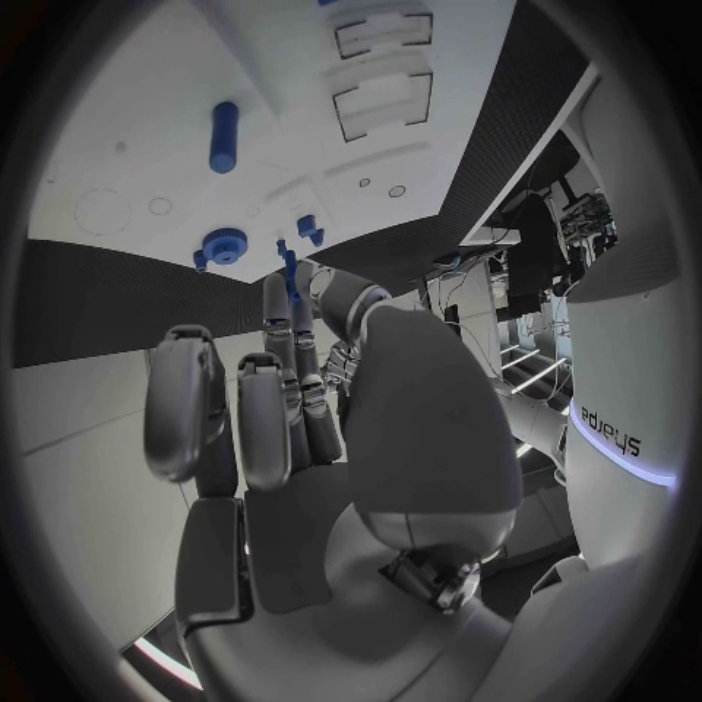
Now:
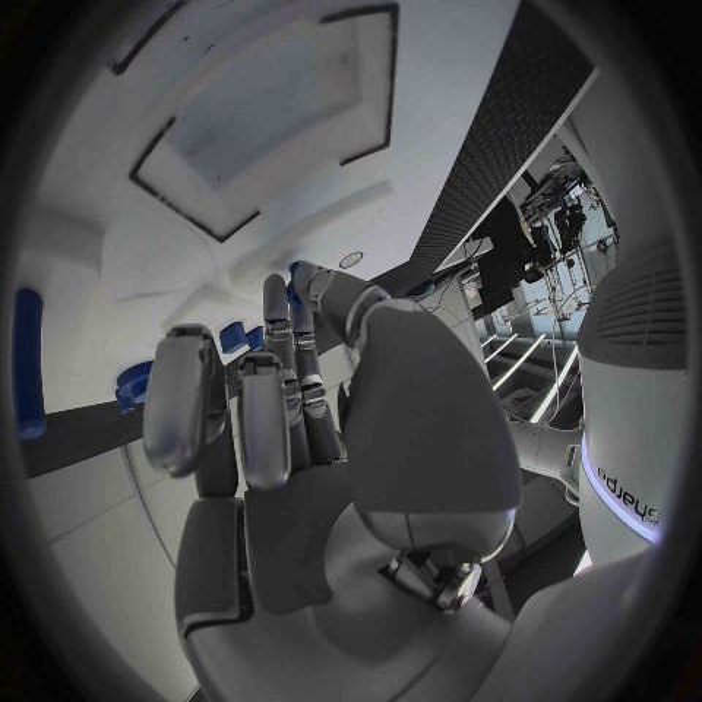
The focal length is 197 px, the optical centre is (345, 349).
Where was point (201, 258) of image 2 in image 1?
[316, 151]
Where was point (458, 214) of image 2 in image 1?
[480, 183]
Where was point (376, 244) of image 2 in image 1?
[415, 186]
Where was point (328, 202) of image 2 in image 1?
[392, 143]
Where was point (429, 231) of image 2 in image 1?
[455, 191]
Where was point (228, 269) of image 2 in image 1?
[326, 166]
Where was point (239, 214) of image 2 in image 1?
[356, 130]
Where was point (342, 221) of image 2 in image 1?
[397, 158]
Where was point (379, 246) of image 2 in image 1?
[417, 188]
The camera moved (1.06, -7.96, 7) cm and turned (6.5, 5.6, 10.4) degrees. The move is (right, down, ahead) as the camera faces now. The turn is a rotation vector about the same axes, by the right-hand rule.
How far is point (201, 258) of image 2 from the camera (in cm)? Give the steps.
Same point in image 1: (316, 151)
Lens distortion: too large to triangulate
Depth by eye: about 8.2 cm
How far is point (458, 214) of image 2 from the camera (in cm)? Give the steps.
Same point in image 1: (480, 183)
Lens distortion: too large to triangulate
Depth by eye: about 18.5 cm
